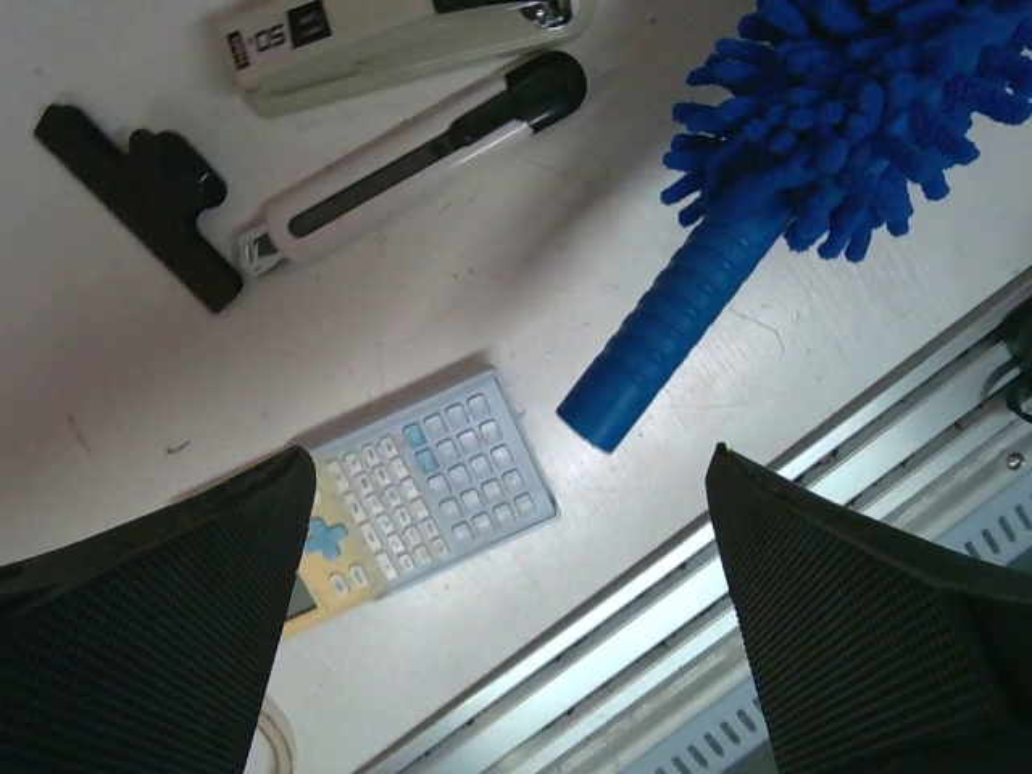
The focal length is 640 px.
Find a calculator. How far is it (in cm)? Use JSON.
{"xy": [424, 487], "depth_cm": 29.0}
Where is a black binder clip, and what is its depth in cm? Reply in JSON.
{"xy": [155, 186], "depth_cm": 25.8}
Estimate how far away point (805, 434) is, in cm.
32.2
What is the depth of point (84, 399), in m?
0.282
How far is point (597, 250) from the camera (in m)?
0.294
